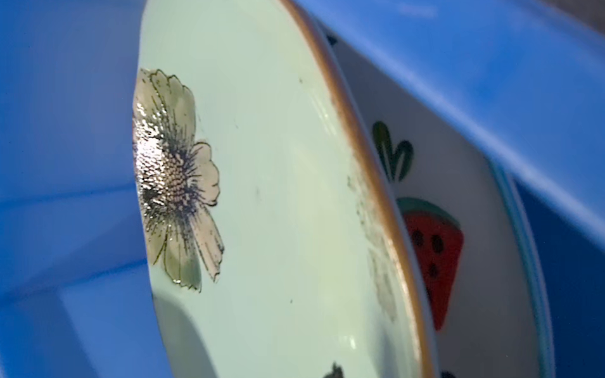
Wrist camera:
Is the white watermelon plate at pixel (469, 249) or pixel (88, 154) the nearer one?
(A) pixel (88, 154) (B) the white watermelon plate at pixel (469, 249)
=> B
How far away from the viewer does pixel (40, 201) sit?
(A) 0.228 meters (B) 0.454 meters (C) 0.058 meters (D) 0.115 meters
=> A
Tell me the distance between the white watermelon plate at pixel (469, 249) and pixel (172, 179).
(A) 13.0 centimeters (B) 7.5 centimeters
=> A
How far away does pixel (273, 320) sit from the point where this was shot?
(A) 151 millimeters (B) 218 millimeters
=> A
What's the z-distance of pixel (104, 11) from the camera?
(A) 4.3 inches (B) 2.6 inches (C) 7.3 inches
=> C
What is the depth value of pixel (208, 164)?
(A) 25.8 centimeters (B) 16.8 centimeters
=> B
